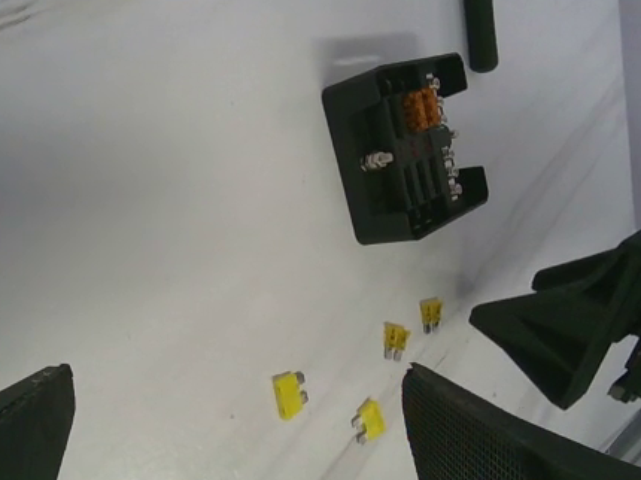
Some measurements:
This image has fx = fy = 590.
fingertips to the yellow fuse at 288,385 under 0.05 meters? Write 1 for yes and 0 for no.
0
